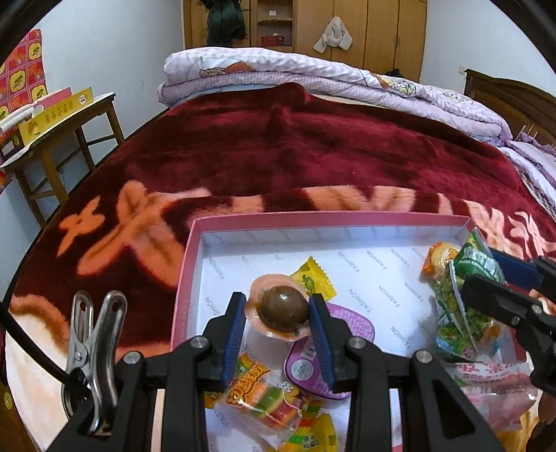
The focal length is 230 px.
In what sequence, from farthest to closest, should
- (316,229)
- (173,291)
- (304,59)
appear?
(304,59)
(316,229)
(173,291)

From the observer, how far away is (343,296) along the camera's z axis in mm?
159

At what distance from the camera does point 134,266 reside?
165mm

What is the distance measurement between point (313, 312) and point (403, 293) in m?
0.106

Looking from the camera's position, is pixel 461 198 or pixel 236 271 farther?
pixel 461 198

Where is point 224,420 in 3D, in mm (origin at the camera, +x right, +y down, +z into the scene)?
(-32, 117, 97)

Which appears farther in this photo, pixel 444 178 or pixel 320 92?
pixel 320 92

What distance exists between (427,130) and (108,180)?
731mm

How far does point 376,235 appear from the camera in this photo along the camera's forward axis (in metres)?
0.190

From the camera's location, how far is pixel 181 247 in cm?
18.4

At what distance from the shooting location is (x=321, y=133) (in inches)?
15.58

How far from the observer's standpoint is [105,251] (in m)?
0.174

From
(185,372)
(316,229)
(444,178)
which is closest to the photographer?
(185,372)

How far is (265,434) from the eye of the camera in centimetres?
7.8

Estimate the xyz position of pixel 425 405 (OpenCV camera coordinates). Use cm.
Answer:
(4.4, 5.1, 3.9)

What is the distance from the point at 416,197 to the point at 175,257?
257 mm

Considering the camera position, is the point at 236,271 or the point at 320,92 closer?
the point at 236,271

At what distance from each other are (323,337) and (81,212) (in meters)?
0.323

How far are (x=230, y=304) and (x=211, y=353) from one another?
0.108 ft

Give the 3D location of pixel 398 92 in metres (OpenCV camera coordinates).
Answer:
(0.536, -0.606, 0.783)

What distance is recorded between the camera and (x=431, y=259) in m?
0.166

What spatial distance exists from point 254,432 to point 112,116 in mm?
1394

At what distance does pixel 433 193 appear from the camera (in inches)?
9.17
